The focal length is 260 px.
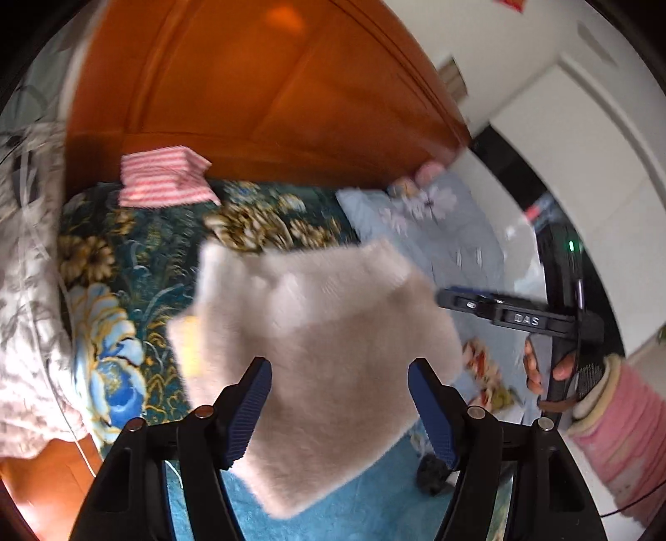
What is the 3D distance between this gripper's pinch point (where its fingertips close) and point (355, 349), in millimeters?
109

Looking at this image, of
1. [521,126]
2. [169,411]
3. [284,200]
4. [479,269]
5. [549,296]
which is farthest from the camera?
[521,126]

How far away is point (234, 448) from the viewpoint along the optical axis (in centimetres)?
7.0

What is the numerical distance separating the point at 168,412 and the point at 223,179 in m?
0.531

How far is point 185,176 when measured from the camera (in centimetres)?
41.8

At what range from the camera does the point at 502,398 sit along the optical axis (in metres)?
0.647

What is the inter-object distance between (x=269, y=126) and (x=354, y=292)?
0.466 metres

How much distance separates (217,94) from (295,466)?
21.88 inches

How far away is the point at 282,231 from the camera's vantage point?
1.923ft

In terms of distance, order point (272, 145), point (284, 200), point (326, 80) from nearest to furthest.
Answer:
point (326, 80), point (272, 145), point (284, 200)

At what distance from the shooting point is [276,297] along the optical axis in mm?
218

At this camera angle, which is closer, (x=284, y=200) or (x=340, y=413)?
(x=340, y=413)

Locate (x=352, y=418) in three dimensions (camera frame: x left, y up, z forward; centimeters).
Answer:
(-1.3, -10.7, 20.0)

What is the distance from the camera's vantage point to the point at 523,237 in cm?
138.5

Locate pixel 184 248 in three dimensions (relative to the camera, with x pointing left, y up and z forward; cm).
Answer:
(27.1, 8.0, 39.0)

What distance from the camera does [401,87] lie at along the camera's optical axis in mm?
563

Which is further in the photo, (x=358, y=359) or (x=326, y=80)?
(x=326, y=80)

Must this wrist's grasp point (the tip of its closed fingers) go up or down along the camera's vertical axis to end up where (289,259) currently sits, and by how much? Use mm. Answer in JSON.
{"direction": "up", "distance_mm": 71}

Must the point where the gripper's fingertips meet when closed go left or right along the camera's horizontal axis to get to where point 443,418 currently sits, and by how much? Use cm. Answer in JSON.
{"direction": "right", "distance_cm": 3.7}

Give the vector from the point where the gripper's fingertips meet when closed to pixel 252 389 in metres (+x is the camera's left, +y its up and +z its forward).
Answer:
(0.034, -0.004, -0.037)

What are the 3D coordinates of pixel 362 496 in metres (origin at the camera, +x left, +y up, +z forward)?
(-0.043, -0.352, 0.337)

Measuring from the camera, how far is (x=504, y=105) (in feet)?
3.759

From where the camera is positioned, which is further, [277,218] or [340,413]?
[277,218]

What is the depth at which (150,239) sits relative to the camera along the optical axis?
0.345 meters

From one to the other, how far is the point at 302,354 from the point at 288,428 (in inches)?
2.47

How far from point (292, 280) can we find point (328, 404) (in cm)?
11.3

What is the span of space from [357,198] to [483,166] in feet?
4.294
